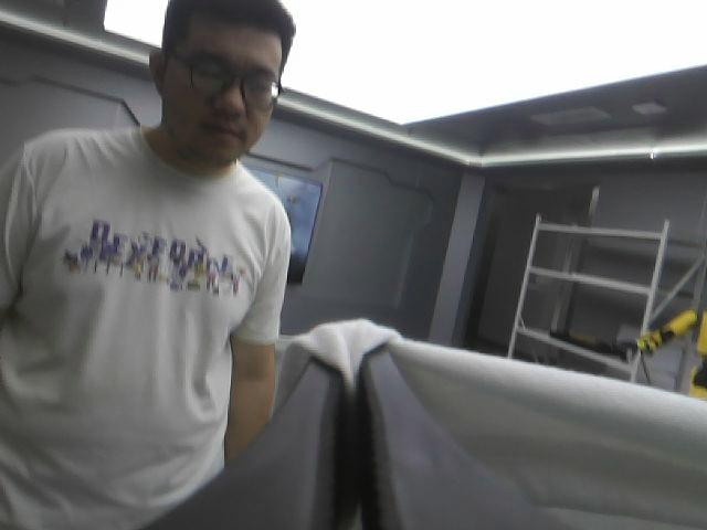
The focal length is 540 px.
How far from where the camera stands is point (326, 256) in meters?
4.301

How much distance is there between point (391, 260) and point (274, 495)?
4.632m

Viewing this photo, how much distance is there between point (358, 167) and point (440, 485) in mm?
4278

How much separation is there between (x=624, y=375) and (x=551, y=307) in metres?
0.788

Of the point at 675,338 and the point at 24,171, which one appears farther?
the point at 675,338

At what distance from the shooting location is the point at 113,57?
293.6 cm

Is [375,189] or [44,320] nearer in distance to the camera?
[44,320]

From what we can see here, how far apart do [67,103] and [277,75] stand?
2.751 meters

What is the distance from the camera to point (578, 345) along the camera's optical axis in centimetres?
396.9

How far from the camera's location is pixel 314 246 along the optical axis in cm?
422.5

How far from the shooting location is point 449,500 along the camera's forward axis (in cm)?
6.4

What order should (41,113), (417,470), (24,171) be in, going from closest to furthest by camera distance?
(417,470), (24,171), (41,113)

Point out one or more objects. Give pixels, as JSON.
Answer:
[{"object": "T-shirt", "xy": [530, 432]}]

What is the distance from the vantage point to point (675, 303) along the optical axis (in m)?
3.567

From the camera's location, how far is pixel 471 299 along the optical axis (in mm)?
5178

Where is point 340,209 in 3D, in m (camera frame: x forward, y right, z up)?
(4.282, -0.066, 0.225)

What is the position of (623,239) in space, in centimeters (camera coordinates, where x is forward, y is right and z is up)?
(387.5, 192.9, -0.9)

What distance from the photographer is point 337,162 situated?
4.178 m
